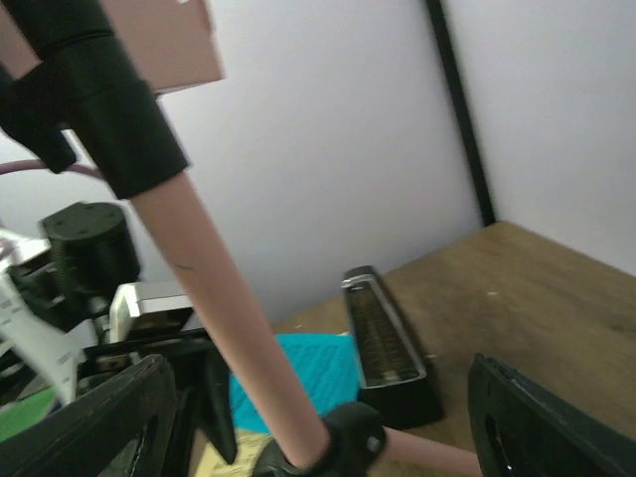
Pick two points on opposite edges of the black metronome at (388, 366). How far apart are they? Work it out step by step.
True size ≈ 21.4 cm
Opposite edges: (353, 268), (410, 428)
Size in the image = √((410 − 353)² + (428 − 268)²) = 170 px
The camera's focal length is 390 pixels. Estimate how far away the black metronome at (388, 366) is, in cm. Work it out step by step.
Depth = focal length × true size ÷ size in the image = 390 × 21.4 ÷ 170 = 49.1 cm
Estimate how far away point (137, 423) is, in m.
0.08
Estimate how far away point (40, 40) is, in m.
0.10
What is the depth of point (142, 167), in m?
0.11
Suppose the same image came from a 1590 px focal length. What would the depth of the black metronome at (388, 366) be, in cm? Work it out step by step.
Depth = focal length × true size ÷ size in the image = 1590 × 21.4 ÷ 170 = 200.2 cm
